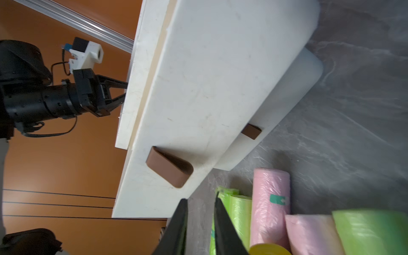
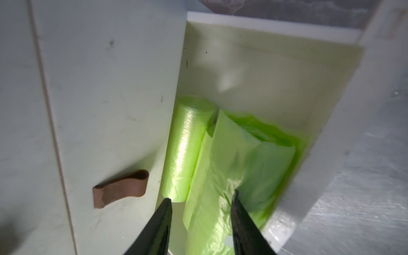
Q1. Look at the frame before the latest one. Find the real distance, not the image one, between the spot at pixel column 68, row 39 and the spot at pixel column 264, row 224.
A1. 88.7 cm

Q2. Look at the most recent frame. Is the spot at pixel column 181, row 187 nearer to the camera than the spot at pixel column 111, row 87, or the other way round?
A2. The spot at pixel column 111, row 87

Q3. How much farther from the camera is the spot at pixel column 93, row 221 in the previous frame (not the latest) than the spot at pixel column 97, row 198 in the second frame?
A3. 46.8 cm

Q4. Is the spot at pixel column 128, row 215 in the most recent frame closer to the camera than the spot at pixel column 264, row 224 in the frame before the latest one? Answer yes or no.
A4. Yes

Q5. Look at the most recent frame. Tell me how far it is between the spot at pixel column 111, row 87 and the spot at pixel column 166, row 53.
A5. 4.2 cm

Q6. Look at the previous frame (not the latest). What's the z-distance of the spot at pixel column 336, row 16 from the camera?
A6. 21.9 cm

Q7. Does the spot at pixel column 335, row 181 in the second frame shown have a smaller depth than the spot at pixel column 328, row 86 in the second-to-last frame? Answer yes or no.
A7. Yes

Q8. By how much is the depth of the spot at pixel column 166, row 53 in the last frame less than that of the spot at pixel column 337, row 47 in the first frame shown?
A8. 10.8 cm

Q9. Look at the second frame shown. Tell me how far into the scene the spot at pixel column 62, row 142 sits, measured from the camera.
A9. 7.1 cm

